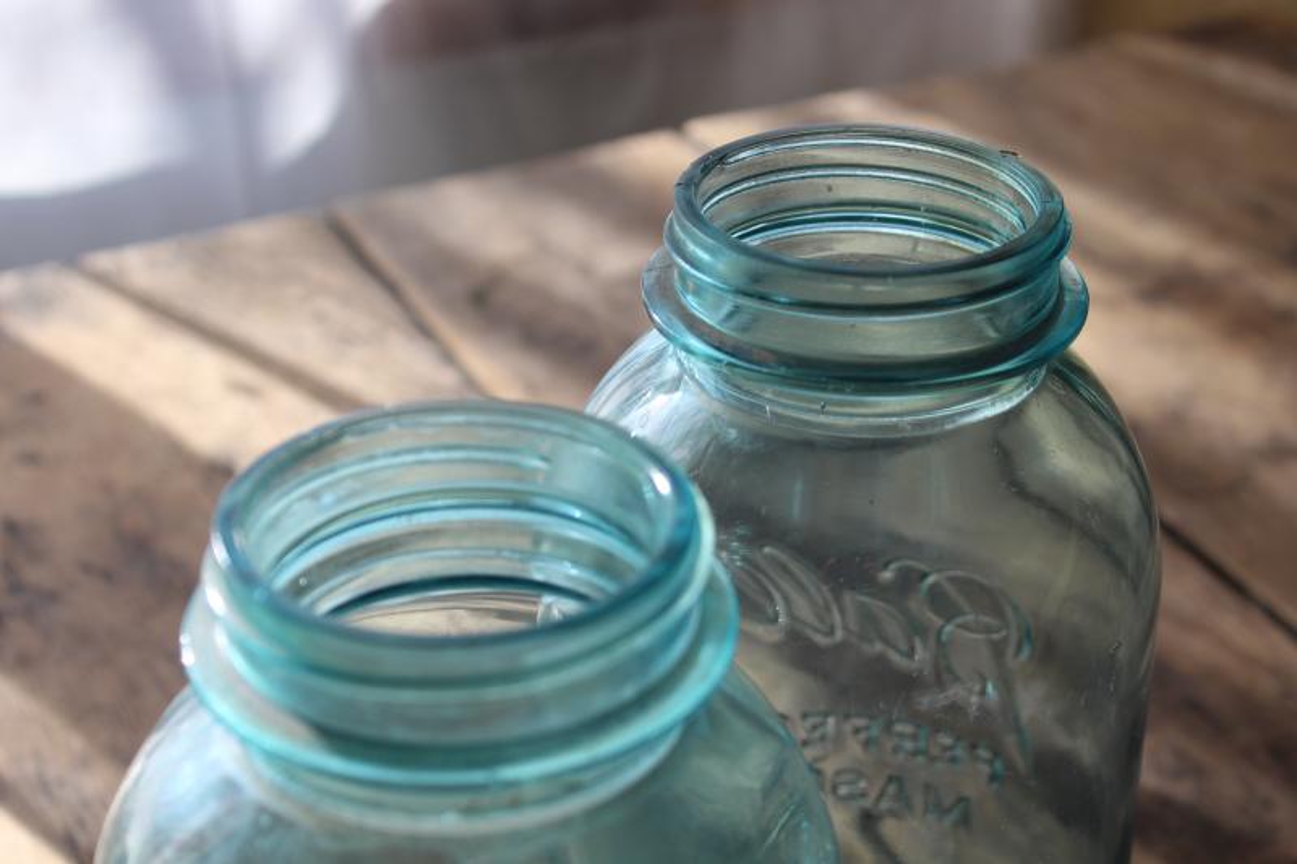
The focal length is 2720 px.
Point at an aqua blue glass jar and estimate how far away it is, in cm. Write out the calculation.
Pixel: (913, 483)
Endpoints: (790, 133), (1043, 859)
Size in the image = √((1043 − 790)² + (859 − 133)²) = 769 px
Actual size ≈ 13.6 cm
Distance from the camera = focal length × actual size / size in the image = 2720 × 13.6 / 769 = 48.1 cm
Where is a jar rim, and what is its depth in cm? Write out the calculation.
Pixel: (458, 415)
Endpoints: (214, 527), (701, 508)
Size in the image = √((701 − 214)² + (527 − 508)²) = 487 px
Actual size ≈ 6.6 cm
Distance from the camera = focal length × actual size / size in the image = 2720 × 6.6 / 487 = 36.9 cm
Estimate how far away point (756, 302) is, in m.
0.43
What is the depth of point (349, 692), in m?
0.34
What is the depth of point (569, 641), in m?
0.34
